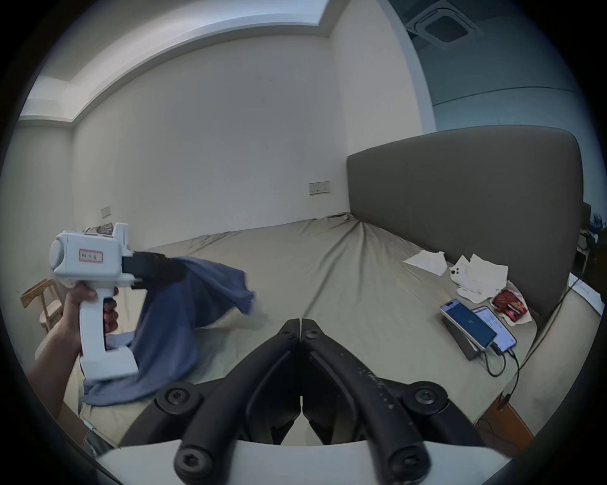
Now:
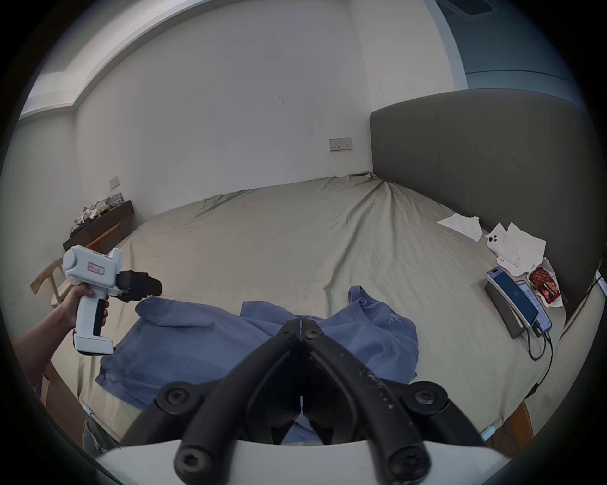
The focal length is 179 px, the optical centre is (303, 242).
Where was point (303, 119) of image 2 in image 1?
[285, 165]
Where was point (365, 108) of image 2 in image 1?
[342, 152]
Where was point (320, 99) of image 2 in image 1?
[301, 145]
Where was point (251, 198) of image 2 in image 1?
[236, 241]
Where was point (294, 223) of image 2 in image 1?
[274, 268]
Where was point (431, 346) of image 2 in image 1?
[383, 371]
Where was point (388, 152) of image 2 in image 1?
[362, 194]
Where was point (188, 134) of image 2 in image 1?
[179, 174]
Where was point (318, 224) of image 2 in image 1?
[295, 270]
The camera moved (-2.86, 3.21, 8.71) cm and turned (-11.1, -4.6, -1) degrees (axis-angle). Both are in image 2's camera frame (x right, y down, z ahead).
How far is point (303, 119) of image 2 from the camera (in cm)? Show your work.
Same point in image 1: (285, 165)
Lens distortion: too large to triangulate
Depth by eye ≈ 110.3 cm
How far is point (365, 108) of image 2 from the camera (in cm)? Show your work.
Same point in image 1: (342, 152)
Lens distortion: too large to triangulate
Depth by eye ≈ 107.2 cm
